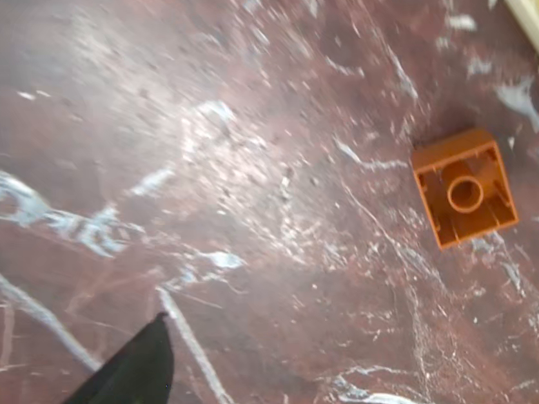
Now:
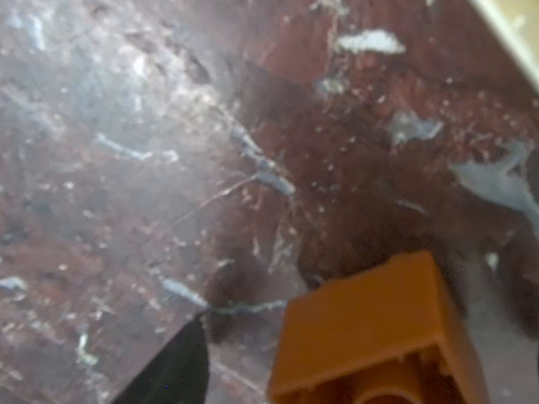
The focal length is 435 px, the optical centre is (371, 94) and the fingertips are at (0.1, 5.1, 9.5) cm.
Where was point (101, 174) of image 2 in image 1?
[322, 80]
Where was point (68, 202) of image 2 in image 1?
[302, 95]
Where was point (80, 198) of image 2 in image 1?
[309, 93]
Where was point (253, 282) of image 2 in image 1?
[387, 148]
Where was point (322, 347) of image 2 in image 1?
[440, 150]
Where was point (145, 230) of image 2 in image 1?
[337, 112]
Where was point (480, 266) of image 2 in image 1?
[505, 144]
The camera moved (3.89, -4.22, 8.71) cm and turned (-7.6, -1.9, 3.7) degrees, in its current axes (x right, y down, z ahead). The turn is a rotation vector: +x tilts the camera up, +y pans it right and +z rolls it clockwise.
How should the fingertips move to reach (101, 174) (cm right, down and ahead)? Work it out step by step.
In image 1: (322, 80)
Lens distortion: small
Corrected for the turn = (322, 80) rotated by (7.6, 1.9, -3.7) degrees = (333, 25)
Disparity in x = 333 - 101 = 232 px
Pixels from centre = 333 - 371 = -38 px
Depth = (focal length · move right - pixels from centre · move ahead) / disparity = (435 · 3.89 - (-38) · 8.71) / 232 = (1692.15 - (-330.98)) / 232 = 2023.13 / 232 = 8.7 cm
Right of the camera = (x - centre x) · depth / focal length = (101 - 371) · 8.7 / 435 = -5.4 cm
Down from the camera = (y - centre y) · depth / focal length = (174 - 94) · 8.7 / 435 = 1.6 cm
From the fingertips = (right, down, depth) - fingertips = (-5.4, 1.6, 8.7) - (0.1, 5.1, 9.5) = (-5.5, -3.5, -0.8) cm
Between the fingers? no
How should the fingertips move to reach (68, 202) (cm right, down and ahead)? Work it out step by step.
In image 1: (302, 95)
Lens distortion: small
Corrected for the turn = (302, 95) rotated by (7.6, 1.9, -3.7) degrees = (315, 41)
Disparity in x = 315 - 68 = 247 px
Pixels from centre = 315 - 371 = -56 px
Depth = (focal length · move right - pixels from centre · move ahead) / disparity = (435 · 3.89 - (-56) · 8.71) / 247 = (1692.15 - (-487.76)) / 247 = 2179.91 / 247 = 8.8 cm
Right of the camera = (x - centre x) · depth / focal length = (68 - 371) · 8.8 / 435 = -6.1 cm
Down from the camera = (y - centre y) · depth / focal length = (202 - 94) · 8.8 / 435 = 2.2 cm
From the fingertips = (right, down, depth) - fingertips = (-6.1, 2.2, 8.8) - (0.1, 5.1, 9.5) = (-6.2, -2.9, -0.7) cm
Between the fingers? no
